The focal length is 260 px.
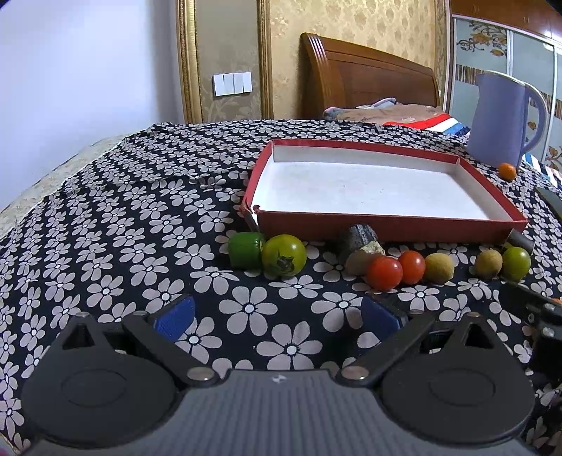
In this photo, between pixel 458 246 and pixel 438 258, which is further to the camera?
pixel 458 246

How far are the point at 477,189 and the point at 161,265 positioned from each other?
16.45 inches

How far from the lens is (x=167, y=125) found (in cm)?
63.1

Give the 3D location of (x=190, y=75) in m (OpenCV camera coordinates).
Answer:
(-0.321, -0.579, 0.798)

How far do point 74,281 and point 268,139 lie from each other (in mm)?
436

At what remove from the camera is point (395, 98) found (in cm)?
154.8

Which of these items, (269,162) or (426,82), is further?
(426,82)

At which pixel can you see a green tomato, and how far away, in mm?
[283, 255], 191 mm

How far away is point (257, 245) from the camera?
20.4 centimetres

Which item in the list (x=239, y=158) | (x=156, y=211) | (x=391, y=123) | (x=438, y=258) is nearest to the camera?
(x=438, y=258)

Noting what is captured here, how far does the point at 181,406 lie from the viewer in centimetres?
4.7

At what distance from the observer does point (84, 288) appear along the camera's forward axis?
18.0 centimetres

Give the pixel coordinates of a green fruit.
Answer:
(515,263)

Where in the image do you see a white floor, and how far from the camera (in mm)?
(374, 186), 322 mm

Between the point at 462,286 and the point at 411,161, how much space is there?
0.25 m

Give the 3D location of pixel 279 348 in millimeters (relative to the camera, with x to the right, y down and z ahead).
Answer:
(1, 70, 148)

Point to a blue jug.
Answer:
(502, 121)

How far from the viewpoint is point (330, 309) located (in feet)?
0.53

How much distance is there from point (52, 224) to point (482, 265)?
0.52 m

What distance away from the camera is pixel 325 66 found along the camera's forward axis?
1.11m

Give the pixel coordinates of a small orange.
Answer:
[508,171]

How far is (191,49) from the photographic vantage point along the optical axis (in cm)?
74.8
